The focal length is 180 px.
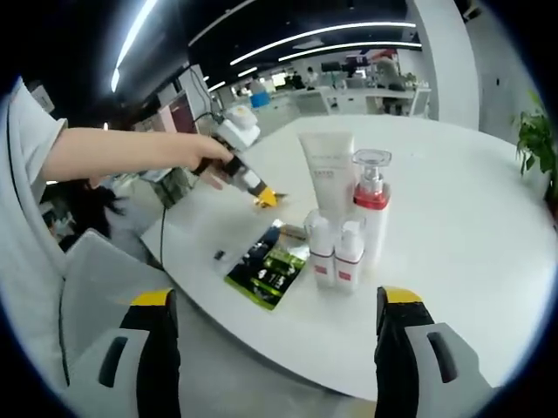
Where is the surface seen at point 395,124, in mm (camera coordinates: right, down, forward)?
(578, -415, 691)

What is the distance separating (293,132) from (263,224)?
0.684m

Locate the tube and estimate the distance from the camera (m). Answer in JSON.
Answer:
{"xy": [327, 178], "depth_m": 0.201}

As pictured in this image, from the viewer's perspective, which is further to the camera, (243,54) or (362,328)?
(243,54)

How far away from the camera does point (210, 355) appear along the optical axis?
203mm

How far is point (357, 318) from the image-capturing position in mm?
188

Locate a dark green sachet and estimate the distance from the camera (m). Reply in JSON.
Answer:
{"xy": [269, 266], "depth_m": 0.293}

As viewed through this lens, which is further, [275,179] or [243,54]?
[243,54]

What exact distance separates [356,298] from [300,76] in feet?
16.373

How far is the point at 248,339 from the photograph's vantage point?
204mm

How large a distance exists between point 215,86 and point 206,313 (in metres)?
5.376

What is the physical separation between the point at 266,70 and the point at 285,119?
104.66 inches

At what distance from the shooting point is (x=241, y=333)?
213mm

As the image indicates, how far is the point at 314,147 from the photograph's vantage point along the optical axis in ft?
0.618

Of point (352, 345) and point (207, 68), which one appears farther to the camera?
point (207, 68)

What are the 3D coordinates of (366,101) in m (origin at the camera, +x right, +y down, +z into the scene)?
(1.124, -1.356, 1.809)

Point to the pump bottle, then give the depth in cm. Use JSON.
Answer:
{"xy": [370, 213], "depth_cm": 17.1}

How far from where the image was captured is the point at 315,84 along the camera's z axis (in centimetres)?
370.6

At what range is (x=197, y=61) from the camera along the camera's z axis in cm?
330.7

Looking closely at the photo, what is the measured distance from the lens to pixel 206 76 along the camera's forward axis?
3.720 meters
